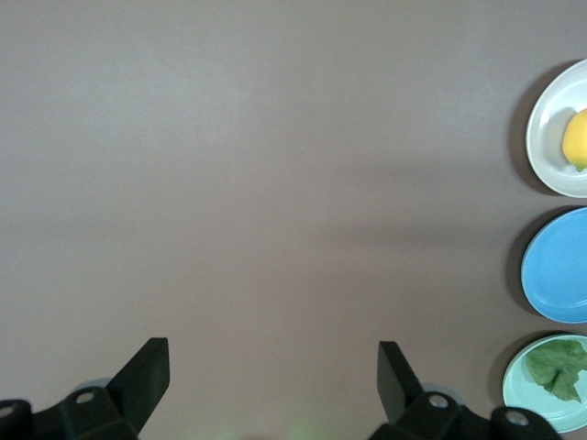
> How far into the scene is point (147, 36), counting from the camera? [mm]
497 millimetres
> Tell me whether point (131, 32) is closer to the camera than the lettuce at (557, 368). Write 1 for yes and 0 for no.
1
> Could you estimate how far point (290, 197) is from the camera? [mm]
556 millimetres
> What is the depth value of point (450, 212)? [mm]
563 millimetres
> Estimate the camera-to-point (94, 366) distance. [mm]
635 millimetres
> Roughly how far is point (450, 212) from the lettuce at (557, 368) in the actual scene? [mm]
350 millimetres
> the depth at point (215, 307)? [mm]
605 millimetres
